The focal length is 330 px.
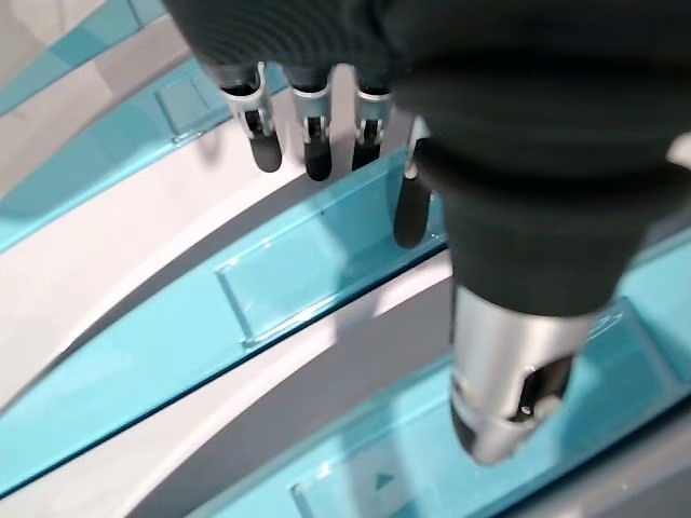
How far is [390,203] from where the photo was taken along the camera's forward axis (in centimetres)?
17.4
